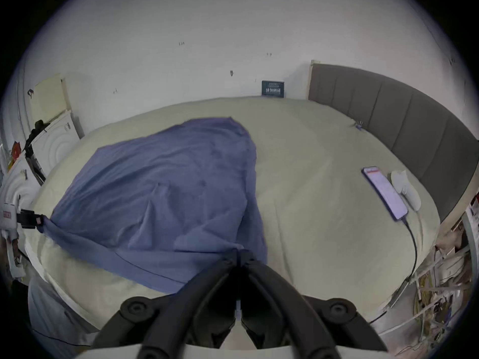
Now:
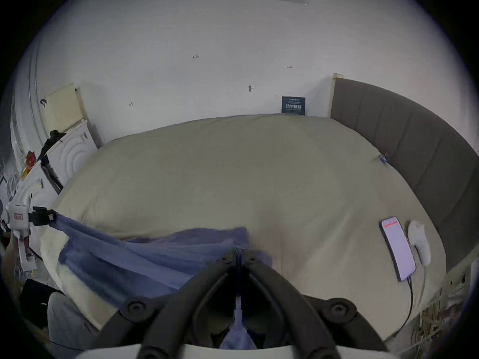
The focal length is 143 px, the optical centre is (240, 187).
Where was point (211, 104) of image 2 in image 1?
[193, 88]
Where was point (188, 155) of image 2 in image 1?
[168, 127]
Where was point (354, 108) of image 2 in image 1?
[332, 88]
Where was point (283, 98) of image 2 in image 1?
[263, 82]
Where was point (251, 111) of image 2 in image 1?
[231, 95]
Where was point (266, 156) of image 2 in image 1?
[244, 123]
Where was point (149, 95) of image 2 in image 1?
[133, 82]
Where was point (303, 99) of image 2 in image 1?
[282, 83]
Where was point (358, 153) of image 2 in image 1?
[335, 122]
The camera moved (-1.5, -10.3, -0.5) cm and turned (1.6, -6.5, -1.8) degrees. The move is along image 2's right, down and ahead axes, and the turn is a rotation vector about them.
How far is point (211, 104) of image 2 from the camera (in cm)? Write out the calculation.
Match in image 1: (193, 88)
Lens distortion: too large to triangulate
Estimated depth ≈ 89.9 cm
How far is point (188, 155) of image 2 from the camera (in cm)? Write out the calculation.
Match in image 1: (168, 127)
Lens distortion: too large to triangulate
Estimated depth ≈ 52.2 cm
